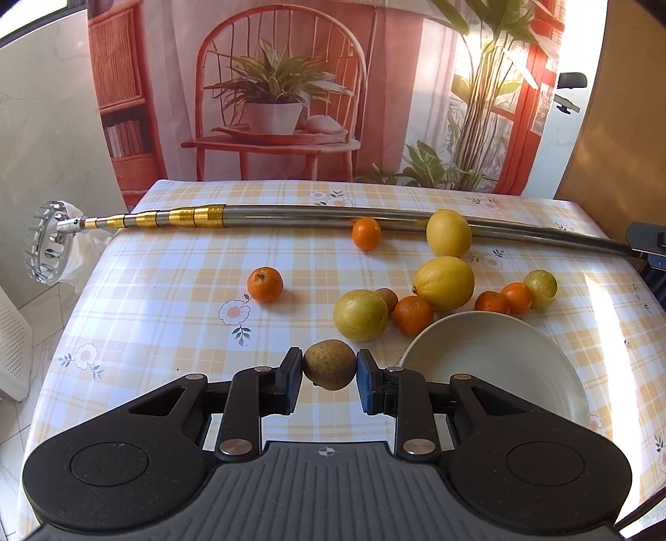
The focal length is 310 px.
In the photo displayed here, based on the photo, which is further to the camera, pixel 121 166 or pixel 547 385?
pixel 121 166

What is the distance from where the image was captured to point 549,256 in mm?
388

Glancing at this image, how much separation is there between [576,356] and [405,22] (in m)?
0.697

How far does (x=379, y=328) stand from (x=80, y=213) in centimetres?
54.0

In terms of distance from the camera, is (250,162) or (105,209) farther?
(105,209)

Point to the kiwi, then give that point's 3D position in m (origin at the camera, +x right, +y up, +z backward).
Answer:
(329,364), at (0.001, -0.037, -0.138)

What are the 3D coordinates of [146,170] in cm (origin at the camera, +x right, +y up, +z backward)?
(-52.1, 31.9, -74.8)

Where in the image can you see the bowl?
(491,374)

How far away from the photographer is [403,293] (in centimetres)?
32.5

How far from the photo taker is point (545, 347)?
0.821 ft

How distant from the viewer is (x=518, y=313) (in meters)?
0.293

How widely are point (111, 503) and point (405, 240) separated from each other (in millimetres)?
392

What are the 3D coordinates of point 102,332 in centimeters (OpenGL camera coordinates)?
(-23.6, -5.3, -26.2)

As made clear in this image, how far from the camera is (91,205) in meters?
0.904

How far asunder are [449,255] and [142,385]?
13.72 inches

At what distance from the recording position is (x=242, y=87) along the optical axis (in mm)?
613

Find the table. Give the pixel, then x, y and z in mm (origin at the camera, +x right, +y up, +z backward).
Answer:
(167,333), at (-155, -50, -271)

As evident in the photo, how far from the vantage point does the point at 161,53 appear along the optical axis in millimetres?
519

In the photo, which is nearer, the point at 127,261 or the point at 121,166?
the point at 127,261

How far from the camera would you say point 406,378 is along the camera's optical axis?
98 mm
